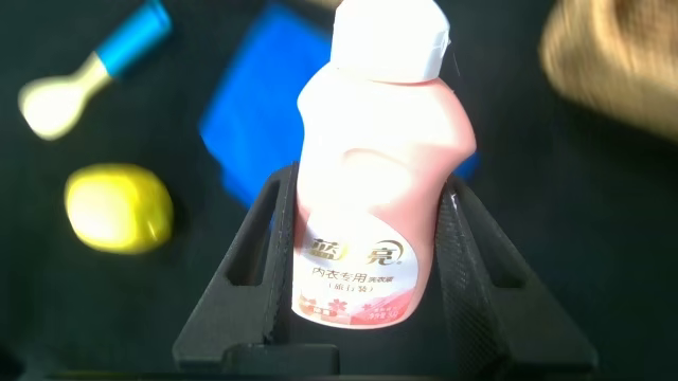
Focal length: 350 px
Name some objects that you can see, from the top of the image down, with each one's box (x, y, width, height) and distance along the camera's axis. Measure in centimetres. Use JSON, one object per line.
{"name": "brown woven basket", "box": [540, 0, 138, 142], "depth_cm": 16.0}
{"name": "blue cloth", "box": [200, 3, 131, 203], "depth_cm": 22.1}
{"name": "yellow lemon", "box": [65, 164, 108, 90], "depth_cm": 25.0}

